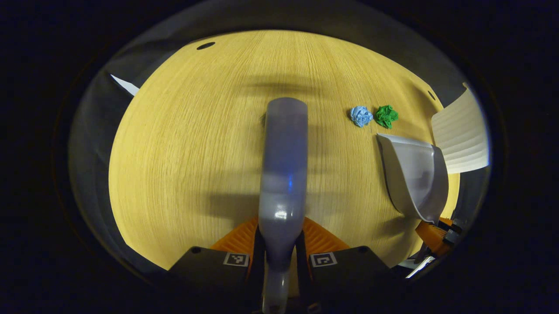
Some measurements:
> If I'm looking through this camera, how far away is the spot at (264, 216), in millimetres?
96 mm
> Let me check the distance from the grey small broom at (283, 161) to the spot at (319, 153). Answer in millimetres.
72 mm
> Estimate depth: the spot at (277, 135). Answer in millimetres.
102 mm
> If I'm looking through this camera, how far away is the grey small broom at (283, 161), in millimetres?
99 mm
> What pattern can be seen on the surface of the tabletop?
It has a fine, streaky wood grain pattern.
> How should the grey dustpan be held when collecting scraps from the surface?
Grip it by its handle and keep its front edge flat against the surface.
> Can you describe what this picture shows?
A wide-angle view shows a gripper with orange fingers holding a long grey tool over a light wooden table, with a blue and a green crumpled piece beside a grey dustpan on the right.
